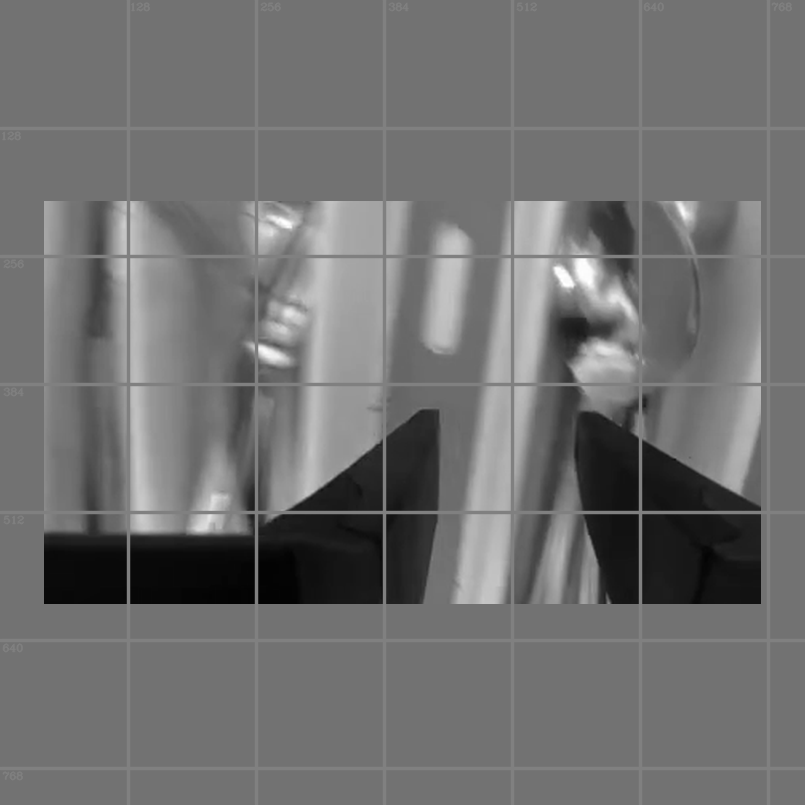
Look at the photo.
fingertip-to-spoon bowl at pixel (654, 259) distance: 6 cm
